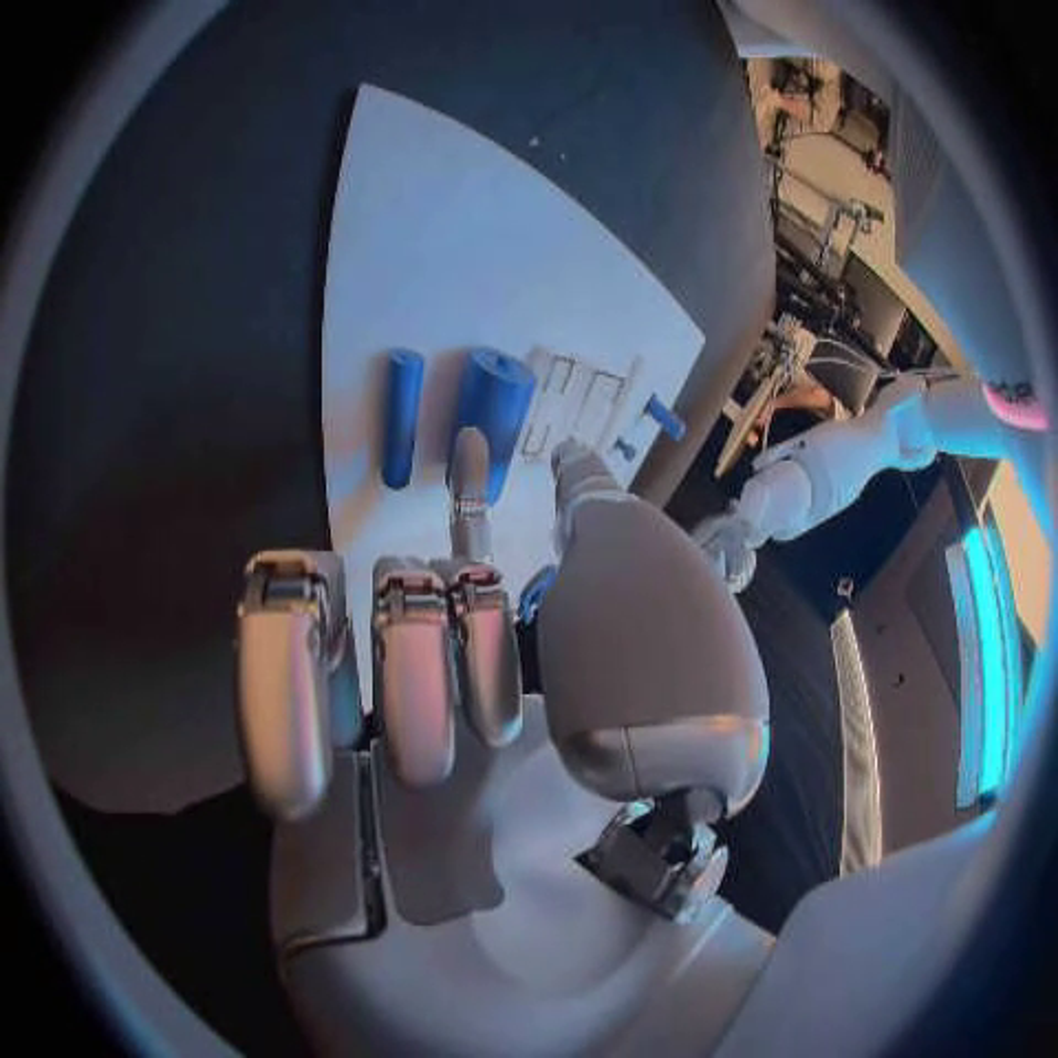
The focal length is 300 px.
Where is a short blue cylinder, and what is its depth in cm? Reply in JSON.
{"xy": [494, 386], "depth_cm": 11.8}
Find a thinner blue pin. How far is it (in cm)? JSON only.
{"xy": [402, 364], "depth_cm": 9.8}
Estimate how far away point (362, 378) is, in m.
0.103
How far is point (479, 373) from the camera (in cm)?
11.8
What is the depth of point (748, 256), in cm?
25.2
